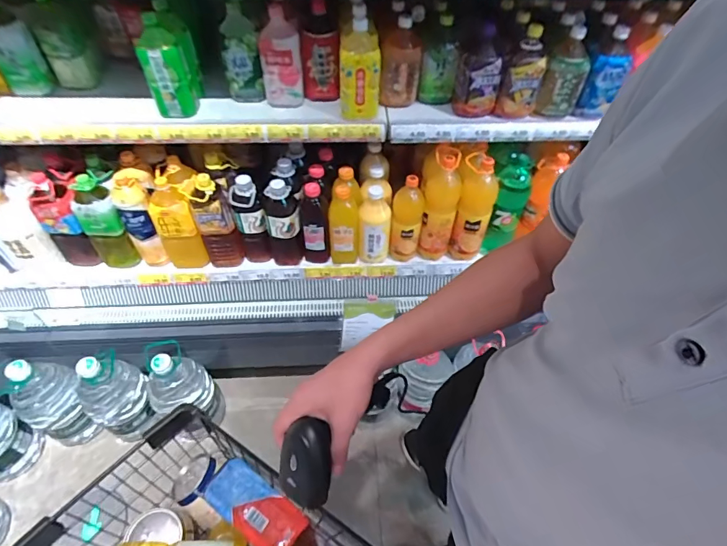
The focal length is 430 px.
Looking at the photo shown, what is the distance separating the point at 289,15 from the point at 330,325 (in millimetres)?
836

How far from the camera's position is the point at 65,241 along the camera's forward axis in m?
1.260

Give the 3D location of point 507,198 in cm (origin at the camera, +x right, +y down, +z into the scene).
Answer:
(41.4, -21.4, 123.8)

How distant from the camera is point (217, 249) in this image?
4.244ft

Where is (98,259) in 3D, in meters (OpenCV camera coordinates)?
(-0.807, -0.041, 1.310)

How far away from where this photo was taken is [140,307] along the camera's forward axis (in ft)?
4.321

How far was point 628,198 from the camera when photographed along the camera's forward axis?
0.244m

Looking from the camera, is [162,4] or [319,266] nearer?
[162,4]

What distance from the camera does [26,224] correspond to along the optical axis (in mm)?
1202

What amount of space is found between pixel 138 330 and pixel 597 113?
4.634ft

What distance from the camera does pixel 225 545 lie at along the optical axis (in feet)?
2.094

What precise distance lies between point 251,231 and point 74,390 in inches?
29.19

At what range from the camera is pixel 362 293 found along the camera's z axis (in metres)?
1.389

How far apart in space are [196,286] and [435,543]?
1037 millimetres

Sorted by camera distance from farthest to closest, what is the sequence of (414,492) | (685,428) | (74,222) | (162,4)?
1. (414,492)
2. (74,222)
3. (162,4)
4. (685,428)

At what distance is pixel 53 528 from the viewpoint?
2.042 feet

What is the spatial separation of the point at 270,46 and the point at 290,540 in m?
1.057

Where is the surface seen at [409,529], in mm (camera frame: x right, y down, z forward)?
(136, 763, 1278)

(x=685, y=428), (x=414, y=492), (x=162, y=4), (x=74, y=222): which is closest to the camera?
(x=685, y=428)

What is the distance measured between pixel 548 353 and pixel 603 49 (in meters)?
1.027

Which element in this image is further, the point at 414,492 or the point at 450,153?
the point at 414,492

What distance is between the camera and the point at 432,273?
4.519ft

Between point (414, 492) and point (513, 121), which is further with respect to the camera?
point (414, 492)
